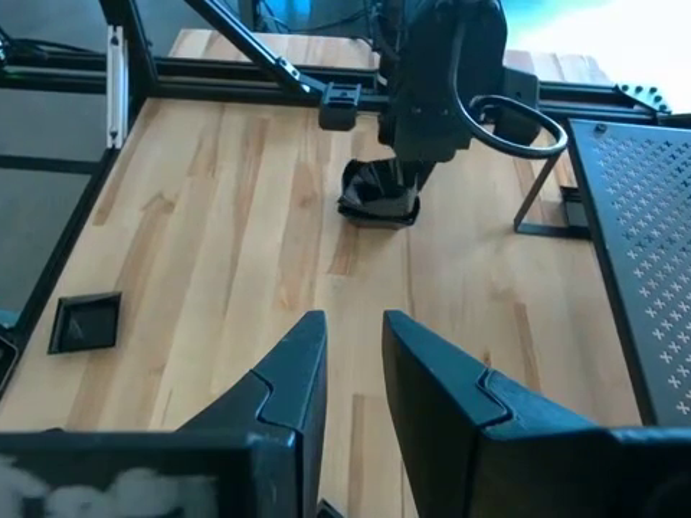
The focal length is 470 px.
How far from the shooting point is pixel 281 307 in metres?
0.479

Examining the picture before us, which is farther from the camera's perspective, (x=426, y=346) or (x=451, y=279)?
(x=451, y=279)

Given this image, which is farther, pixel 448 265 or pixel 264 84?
pixel 264 84

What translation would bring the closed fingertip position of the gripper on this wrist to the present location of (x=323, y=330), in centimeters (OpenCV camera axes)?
(-0.9, -0.4, -1.5)

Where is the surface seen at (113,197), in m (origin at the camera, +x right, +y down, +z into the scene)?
(-0.281, -0.074, 0.550)

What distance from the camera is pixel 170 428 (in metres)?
0.402

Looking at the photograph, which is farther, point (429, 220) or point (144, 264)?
point (429, 220)

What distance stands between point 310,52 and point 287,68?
0.123 metres

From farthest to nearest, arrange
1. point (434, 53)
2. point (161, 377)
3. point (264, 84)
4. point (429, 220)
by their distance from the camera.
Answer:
point (264, 84) → point (429, 220) → point (161, 377) → point (434, 53)

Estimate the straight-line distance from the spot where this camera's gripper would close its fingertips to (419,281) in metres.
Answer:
0.405

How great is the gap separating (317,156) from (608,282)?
15.04 inches

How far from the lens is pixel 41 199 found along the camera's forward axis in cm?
160.7

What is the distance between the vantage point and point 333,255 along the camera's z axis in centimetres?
52.0

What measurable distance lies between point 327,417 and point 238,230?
9.21 inches

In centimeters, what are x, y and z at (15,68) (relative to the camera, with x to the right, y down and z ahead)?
(-49.5, -28.6, 66.8)

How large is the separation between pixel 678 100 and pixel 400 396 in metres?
0.784

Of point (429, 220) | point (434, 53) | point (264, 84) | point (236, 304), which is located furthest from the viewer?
point (264, 84)

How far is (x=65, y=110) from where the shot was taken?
1.898 m

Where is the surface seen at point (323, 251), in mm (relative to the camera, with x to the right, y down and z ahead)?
(-26, -9, 524)

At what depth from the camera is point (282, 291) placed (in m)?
0.491

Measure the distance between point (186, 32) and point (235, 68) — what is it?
0.159m

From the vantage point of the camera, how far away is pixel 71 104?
1.918 m

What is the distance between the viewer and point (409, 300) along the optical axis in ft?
1.621

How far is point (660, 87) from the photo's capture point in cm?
69.8

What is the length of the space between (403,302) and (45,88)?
61.4 centimetres

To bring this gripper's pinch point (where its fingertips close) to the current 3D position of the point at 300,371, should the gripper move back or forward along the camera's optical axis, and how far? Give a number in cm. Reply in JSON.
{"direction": "back", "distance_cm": 3.6}

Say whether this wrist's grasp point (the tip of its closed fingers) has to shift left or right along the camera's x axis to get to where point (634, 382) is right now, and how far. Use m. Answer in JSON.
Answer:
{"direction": "right", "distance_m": 0.175}
